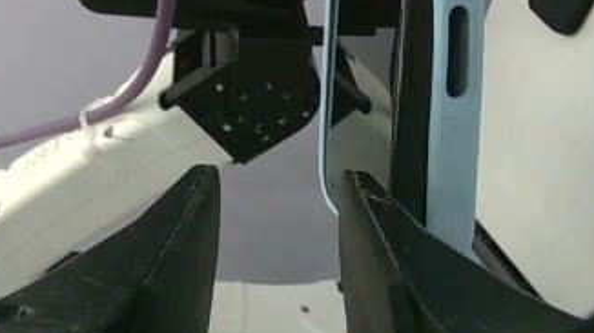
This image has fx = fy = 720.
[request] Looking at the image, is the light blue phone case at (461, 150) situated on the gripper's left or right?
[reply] right
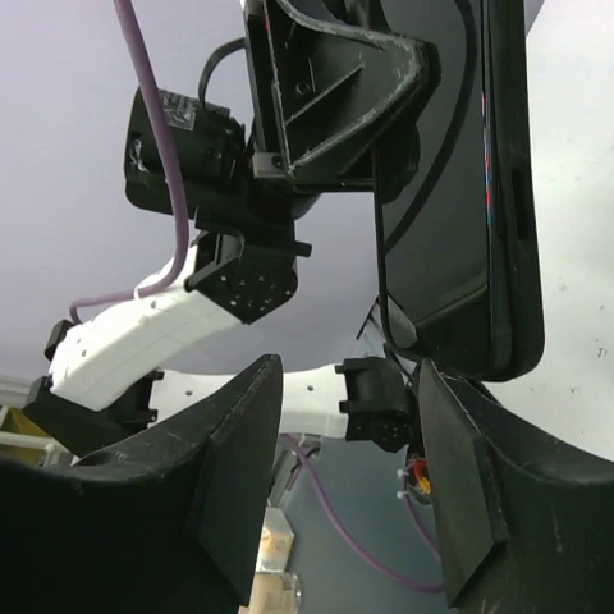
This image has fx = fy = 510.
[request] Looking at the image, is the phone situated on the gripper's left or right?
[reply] right
